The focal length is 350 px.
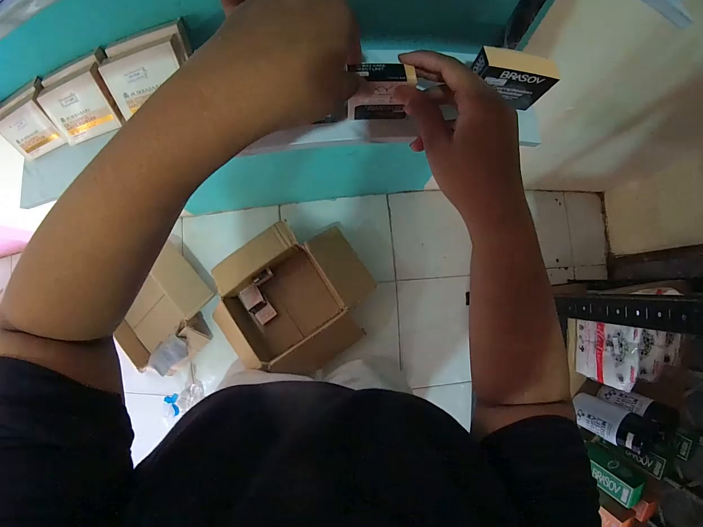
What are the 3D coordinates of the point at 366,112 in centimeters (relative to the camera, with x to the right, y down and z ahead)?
(1.6, -13.4, 28.8)

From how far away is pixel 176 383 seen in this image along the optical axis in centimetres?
85.8

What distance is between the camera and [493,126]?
21.6cm

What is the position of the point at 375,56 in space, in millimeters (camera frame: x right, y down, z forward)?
(31, -207, 302)

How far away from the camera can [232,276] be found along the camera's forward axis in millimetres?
851

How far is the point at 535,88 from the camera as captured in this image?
25.7 cm

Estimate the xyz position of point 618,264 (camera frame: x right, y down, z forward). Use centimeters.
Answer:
(95.2, -1.6, 95.8)

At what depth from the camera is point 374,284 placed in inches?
35.60

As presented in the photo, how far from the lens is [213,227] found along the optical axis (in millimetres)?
939

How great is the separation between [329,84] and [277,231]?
73.5 centimetres

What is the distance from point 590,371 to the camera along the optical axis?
0.405 meters

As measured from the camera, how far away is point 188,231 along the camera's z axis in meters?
0.948

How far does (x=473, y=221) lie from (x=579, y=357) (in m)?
0.359

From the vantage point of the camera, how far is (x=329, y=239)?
2.871 ft
